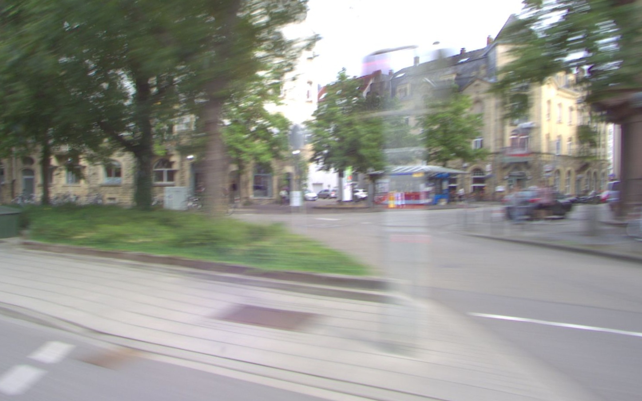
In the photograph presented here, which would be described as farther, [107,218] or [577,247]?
[577,247]

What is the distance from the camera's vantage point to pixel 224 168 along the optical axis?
29.4ft

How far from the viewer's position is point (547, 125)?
5082 cm

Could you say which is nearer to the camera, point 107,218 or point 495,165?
point 107,218

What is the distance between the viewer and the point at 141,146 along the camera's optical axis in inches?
568

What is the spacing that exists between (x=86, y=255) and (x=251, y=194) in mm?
27009

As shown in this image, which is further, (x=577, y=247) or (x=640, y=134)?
(x=640, y=134)

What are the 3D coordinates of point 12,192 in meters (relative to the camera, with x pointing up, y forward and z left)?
(0.64, 35.17, 26.24)

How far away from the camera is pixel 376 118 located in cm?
414

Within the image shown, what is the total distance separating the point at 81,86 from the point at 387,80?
33.0 feet

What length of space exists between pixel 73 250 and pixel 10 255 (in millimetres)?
1424

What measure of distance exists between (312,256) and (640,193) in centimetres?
1341

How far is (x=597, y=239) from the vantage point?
12.5 m

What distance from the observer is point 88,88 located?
39.4 feet

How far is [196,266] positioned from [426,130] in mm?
35438

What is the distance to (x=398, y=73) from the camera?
159 inches

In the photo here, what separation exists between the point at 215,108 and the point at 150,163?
5.88 metres

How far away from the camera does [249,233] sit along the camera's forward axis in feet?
28.1

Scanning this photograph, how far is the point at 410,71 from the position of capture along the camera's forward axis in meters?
4.05

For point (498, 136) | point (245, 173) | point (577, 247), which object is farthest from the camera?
point (498, 136)

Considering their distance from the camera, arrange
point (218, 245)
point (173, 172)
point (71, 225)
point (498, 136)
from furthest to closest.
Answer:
point (498, 136), point (173, 172), point (71, 225), point (218, 245)

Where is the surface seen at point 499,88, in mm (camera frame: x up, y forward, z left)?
(3588, 14955, -5905)

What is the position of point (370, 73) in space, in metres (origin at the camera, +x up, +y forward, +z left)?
(1.14, 4.11, -0.45)
